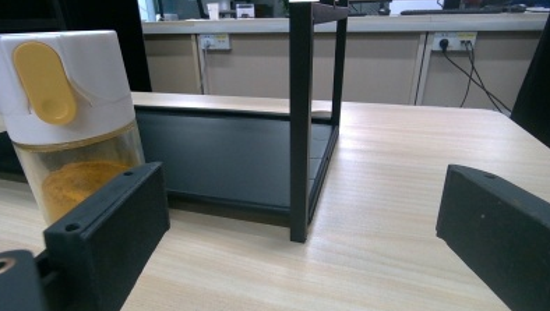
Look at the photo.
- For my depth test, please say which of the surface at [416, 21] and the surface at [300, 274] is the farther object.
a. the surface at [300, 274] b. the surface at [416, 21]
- b
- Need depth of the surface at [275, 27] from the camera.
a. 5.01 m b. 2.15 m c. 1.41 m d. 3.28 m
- c
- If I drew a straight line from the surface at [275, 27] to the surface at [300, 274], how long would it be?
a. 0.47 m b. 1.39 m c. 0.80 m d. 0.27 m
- b
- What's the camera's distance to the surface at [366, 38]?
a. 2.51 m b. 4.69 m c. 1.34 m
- c
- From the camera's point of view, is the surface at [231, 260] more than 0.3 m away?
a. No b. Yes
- a
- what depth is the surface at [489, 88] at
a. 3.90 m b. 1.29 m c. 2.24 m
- b
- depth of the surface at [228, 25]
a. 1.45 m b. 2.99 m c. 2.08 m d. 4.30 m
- a
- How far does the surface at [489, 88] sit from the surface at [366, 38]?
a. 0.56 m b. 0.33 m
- a
